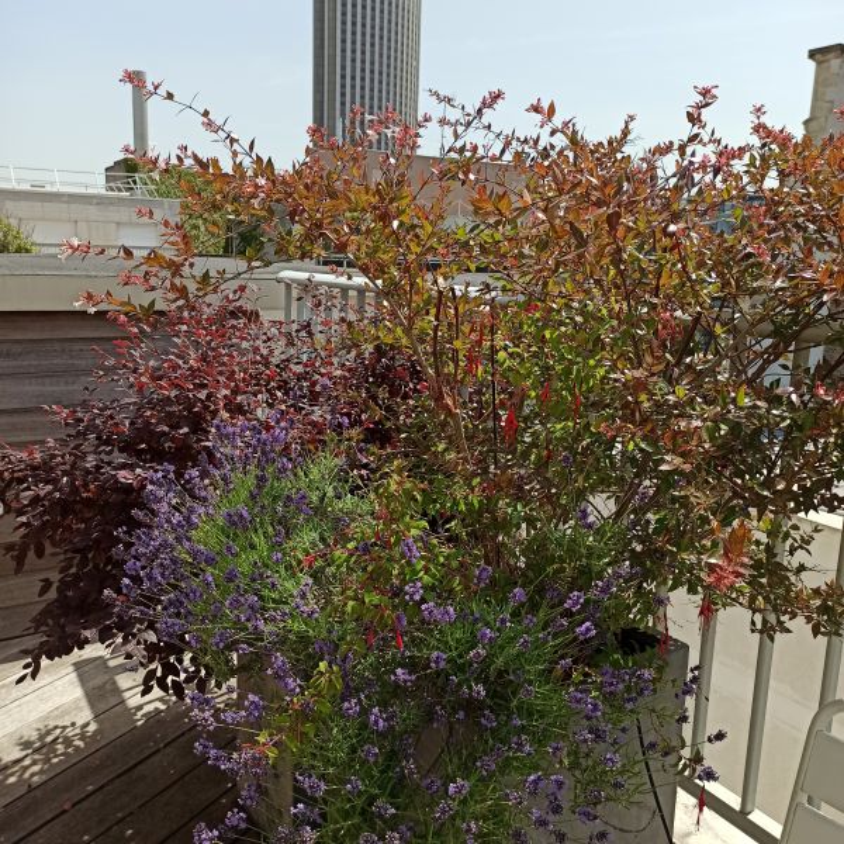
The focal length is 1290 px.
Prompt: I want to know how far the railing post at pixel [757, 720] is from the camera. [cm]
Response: 284.7 cm

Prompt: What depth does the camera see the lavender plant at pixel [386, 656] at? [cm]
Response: 238.4 cm

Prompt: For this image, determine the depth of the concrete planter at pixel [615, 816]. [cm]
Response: 254.1 cm

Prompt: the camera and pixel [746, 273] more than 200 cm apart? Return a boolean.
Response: true

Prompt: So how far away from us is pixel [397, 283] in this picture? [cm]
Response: 252.0 cm

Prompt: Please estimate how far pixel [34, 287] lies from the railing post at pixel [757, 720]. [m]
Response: 2.564 m

